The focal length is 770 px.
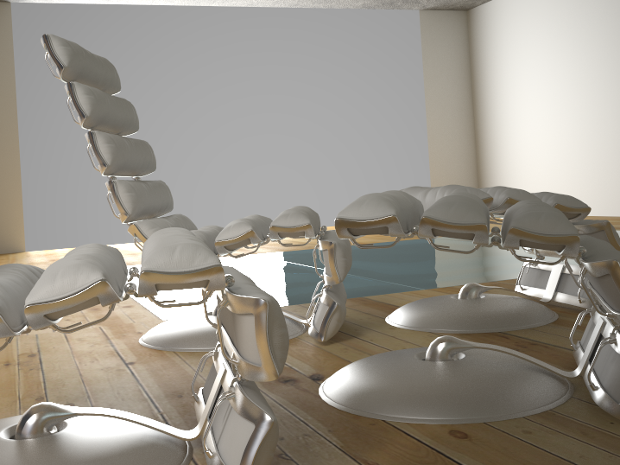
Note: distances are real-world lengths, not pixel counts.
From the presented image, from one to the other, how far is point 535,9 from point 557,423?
7357 millimetres

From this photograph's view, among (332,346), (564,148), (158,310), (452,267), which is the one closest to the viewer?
(332,346)

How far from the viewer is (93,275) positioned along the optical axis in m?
1.10

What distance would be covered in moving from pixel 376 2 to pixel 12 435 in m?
7.69

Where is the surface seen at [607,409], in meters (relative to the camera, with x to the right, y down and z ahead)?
(0.53, 0.32, 1.43)

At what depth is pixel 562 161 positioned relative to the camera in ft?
25.9

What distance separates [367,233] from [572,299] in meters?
1.26

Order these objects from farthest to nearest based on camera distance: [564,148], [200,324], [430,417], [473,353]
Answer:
[564,148] → [200,324] → [473,353] → [430,417]

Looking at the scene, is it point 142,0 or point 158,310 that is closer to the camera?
point 158,310

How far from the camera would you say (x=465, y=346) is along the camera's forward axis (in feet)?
5.62

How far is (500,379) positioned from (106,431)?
78 cm

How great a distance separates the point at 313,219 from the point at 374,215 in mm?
890

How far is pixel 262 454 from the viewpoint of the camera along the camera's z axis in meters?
1.16

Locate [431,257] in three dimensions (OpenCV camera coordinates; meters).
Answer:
(0.70, 0.15, 4.53)

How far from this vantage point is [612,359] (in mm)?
1492

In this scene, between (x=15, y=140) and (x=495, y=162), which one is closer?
(x=15, y=140)

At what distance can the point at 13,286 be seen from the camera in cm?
125

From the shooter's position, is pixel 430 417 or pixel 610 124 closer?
pixel 430 417

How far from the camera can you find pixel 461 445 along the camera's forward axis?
136 cm

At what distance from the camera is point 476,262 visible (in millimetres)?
4166

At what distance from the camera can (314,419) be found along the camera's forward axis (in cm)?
155

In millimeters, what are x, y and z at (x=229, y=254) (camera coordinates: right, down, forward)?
(-246, 67, 2330)

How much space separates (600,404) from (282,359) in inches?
25.7
